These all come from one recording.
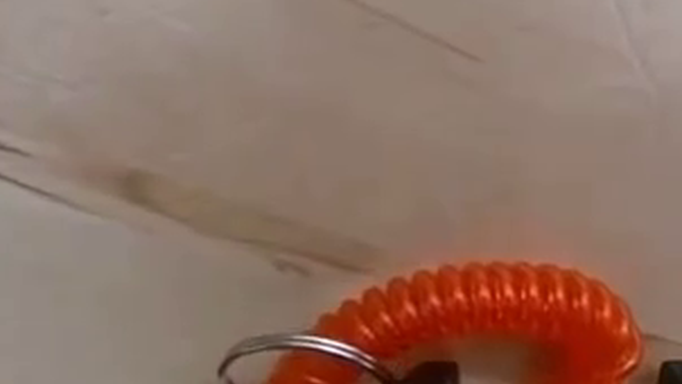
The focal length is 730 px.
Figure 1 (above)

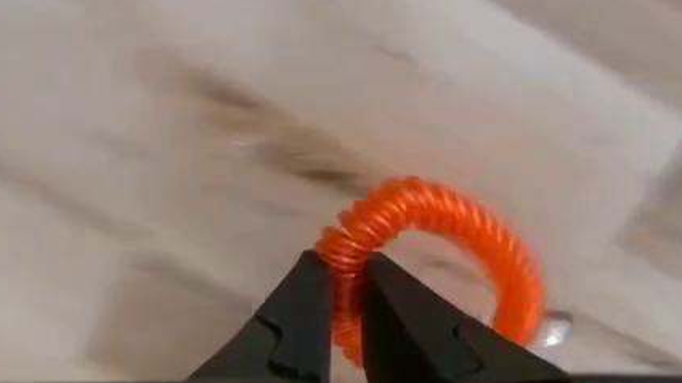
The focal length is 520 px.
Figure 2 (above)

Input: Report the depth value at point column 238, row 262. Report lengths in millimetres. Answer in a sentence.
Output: It's about 134 millimetres away.
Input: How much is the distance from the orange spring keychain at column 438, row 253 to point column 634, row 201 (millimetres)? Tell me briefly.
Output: 48 millimetres
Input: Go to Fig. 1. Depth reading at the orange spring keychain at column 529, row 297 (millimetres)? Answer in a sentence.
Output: That's 91 millimetres.
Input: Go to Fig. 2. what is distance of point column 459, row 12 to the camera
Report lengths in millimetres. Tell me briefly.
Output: 119 millimetres or so.
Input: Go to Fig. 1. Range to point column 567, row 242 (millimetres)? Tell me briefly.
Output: 92 millimetres, roughly.
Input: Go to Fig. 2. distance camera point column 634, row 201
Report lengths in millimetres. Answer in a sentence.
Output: That's 131 millimetres.
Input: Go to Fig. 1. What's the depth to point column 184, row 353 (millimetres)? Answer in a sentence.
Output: It's about 106 millimetres away.
